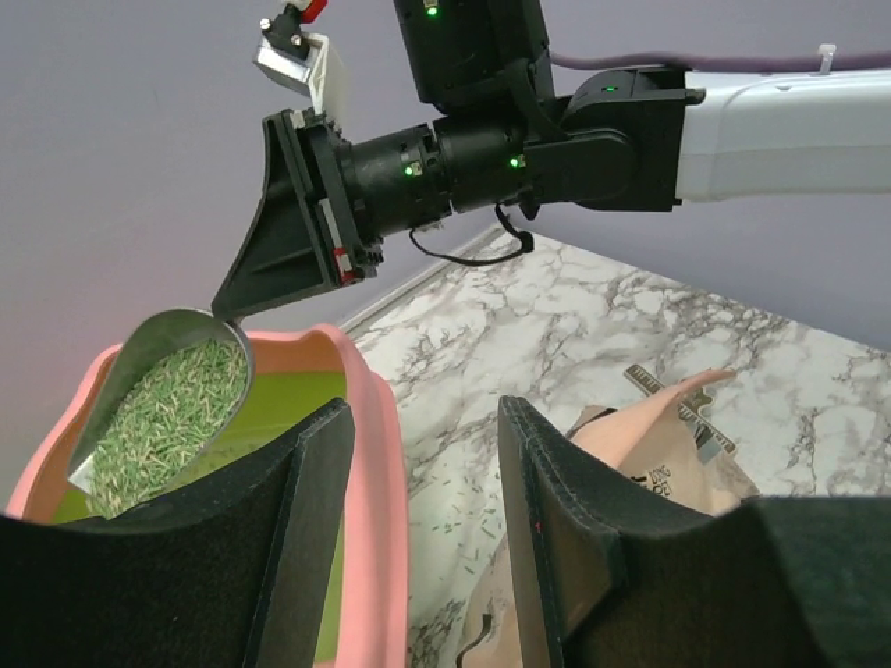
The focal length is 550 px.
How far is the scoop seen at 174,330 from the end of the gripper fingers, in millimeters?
252 millimeters.
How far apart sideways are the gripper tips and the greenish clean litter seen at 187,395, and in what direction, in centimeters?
Left 15.9 centimeters.
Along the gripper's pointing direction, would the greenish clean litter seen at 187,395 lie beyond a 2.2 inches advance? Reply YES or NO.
YES.
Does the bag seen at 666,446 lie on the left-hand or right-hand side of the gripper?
Right.
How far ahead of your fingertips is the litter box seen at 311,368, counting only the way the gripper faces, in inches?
9.4 inches.
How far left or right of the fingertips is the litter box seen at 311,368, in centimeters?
Left 12.6 centimeters.
